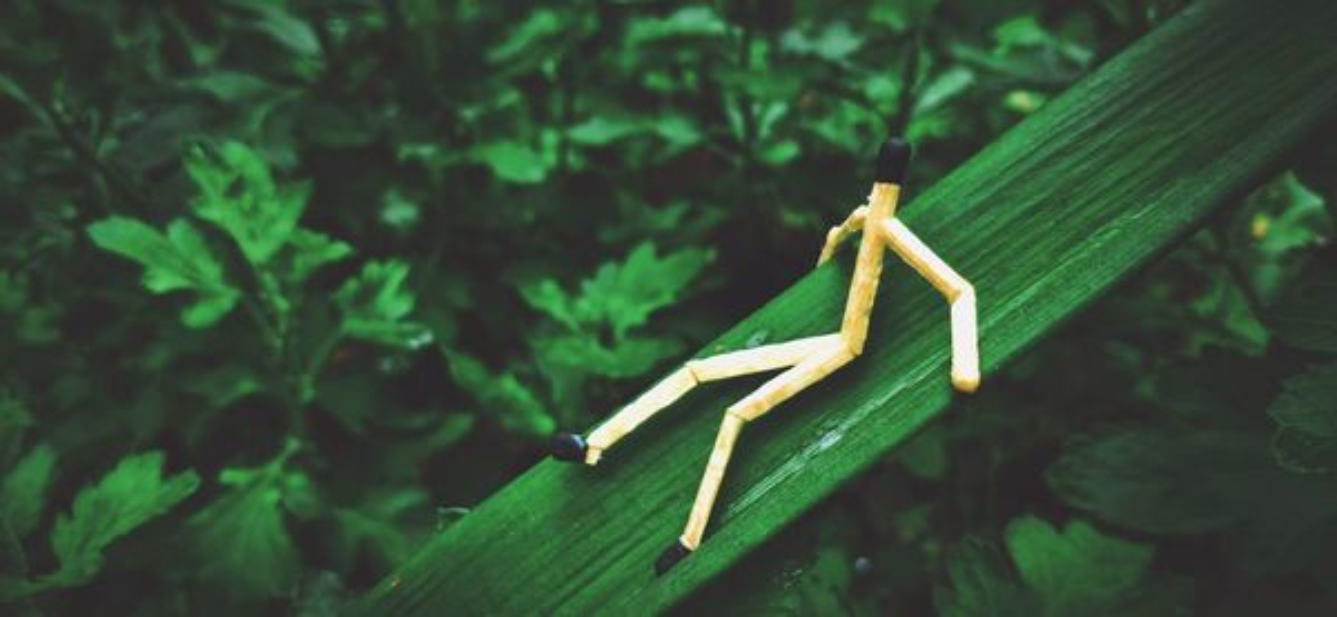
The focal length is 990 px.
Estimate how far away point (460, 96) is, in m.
0.206
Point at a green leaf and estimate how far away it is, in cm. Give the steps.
Location: (1164, 477)
Endpoints: (1046, 477), (1271, 480)
Size in the image = sqrt((1271 - 1046)**2 + (480 - 477)**2) = 225 px
True size ~ 3.5 cm
Depth = focal length * true size / size in the image = 990 * 3.5 / 225 = 15.4 cm
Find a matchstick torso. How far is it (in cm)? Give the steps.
Location: (867, 268)
Endpoints: (852, 348), (885, 183)
Size in the image = sqrt((885 - 852)**2 + (348 - 183)**2) = 168 px
True size ~ 1.9 cm
Depth = focal length * true size / size in the image = 990 * 1.9 / 168 = 11.2 cm
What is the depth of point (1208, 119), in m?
0.112
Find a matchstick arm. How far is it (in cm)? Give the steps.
Location: (950, 292)
Endpoints: (894, 217), (979, 386)
Size in the image = sqrt((979 - 894)**2 + (386 - 217)**2) = 189 px
True size ~ 2.1 cm
Depth = focal length * true size / size in the image = 990 * 2.1 / 189 = 11.0 cm
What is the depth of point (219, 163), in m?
0.177
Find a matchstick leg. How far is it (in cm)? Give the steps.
Location: (680, 388)
Endpoints: (551, 451), (836, 335)
Size in the image = sqrt((836 - 551)**2 + (451 - 335)**2) = 308 px
True size ~ 3.5 cm
Depth = focal length * true size / size in the image = 990 * 3.5 / 308 = 11.2 cm
